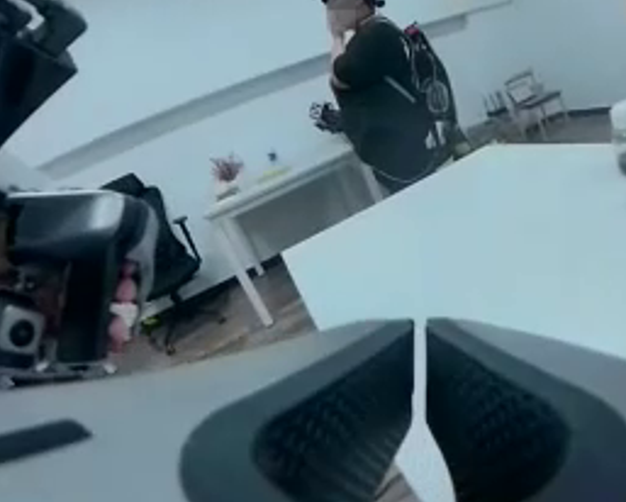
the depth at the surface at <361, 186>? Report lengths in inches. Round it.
117 in

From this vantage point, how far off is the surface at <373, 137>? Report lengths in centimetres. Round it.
141 cm

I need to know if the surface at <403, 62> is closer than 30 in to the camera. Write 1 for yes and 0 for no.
0

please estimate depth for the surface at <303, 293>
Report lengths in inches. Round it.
24 in

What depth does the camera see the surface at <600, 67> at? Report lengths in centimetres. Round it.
229 cm

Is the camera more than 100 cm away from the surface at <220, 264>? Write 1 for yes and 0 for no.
1

